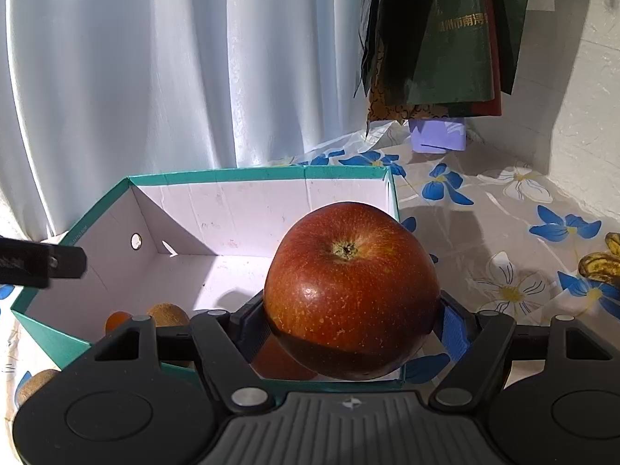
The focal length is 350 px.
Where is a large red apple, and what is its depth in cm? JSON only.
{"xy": [351, 285], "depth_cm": 10.0}
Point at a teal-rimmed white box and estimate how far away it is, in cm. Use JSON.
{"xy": [209, 232], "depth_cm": 36.0}
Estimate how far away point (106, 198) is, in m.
0.292
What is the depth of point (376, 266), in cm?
10.4
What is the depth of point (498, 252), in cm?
36.0
